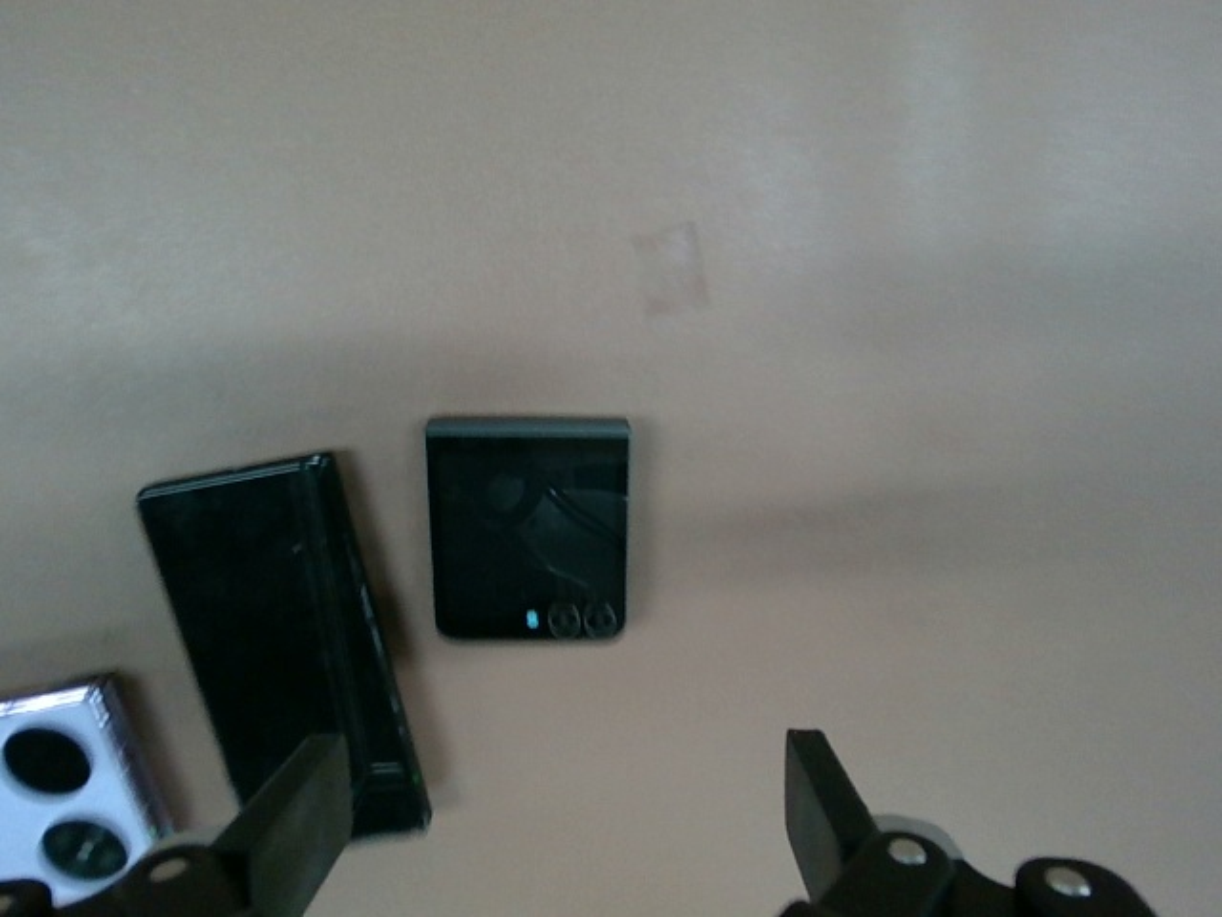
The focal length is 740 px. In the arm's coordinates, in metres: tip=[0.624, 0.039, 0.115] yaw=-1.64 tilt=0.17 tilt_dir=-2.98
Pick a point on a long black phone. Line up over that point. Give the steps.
Long black phone: pixel (277, 640)
Where the gripper would land: (575, 560)
Error right in the picture: about -0.112 m
Error up in the picture: about -0.028 m
Picture right, in the arm's axes = (cos(yaw), sin(yaw)) = (cos(-1.64), sin(-1.64)) = (-0.069, -0.998)
Picture up, in the arm's axes = (-sin(yaw), cos(yaw)) = (0.998, -0.069)
Move = error right * picture right + error up * picture up = -0.112 * (-0.069, -0.998) + (-0.028) * (0.998, -0.069) = (-0.020, 0.114) m
New position = tip + move = (0.624, 0.039) + (-0.020, 0.114) = (0.604, 0.153) m
Distance to move = sqrt((-0.020)^2 + 0.114^2) = 0.116 m
Lined up already (within 0.02 m)? 0.116 >= 0.02, so no
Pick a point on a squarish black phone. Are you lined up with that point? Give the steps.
Squarish black phone: pixel (529, 530)
Where the gripper would land: (575, 560)
Error right in the picture: about -0.017 m
Error up in the picture: about 0.012 m
Picture right, in the arm's axes = (cos(yaw), sin(yaw)) = (cos(-1.64), sin(-1.64)) = (-0.069, -0.998)
Picture up, in the arm's axes = (-sin(yaw), cos(yaw)) = (0.998, -0.069)
Move = error right * picture right + error up * picture up = -0.017 * (-0.069, -0.998) + 0.012 * (0.998, -0.069) = (0.013, 0.016) m
New position = tip + move = (0.624, 0.039) + (0.013, 0.016) = (0.637, 0.055) m
Distance to move = sqrt(0.013^2 + 0.016^2) = 0.021 m
Lined up (within 0.02 m)? 0.021 >= 0.02, so no
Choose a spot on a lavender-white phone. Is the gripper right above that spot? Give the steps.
Lavender-white phone: pixel (67, 784)
Where the gripper would land: (575, 560)
Error right in the picture: about -0.198 m
Error up in the picture: about -0.082 m
Picture right, in the arm's axes = (cos(yaw), sin(yaw)) = (cos(-1.64), sin(-1.64)) = (-0.069, -0.998)
Picture up, in the arm's axes = (-sin(yaw), cos(yaw)) = (0.998, -0.069)
Move = error right * picture right + error up * picture up = -0.198 * (-0.069, -0.998) + (-0.082) * (0.998, -0.069) = (-0.068, 0.203) m
New position = tip + move = (0.624, 0.039) + (-0.068, 0.203) = (0.556, 0.242) m
Distance to move = sqrt((-0.068)^2 + 0.203^2) = 0.214 m
Lined up (within 0.02 m)? 0.214 >= 0.02, so no
